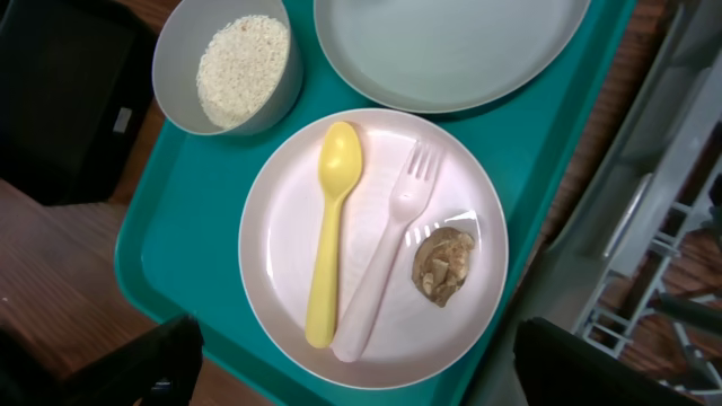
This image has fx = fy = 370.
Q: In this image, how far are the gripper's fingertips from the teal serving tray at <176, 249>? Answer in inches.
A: 10.7 inches.
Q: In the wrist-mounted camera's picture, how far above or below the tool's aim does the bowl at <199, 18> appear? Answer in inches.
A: Up by 3.3 inches.
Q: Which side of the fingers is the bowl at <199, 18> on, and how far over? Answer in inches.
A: Left by 5.1 inches.
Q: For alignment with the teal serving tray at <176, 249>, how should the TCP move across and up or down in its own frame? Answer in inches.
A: Left by 6.2 inches, down by 3.9 inches.
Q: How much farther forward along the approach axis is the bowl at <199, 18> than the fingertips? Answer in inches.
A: 10.0 inches.
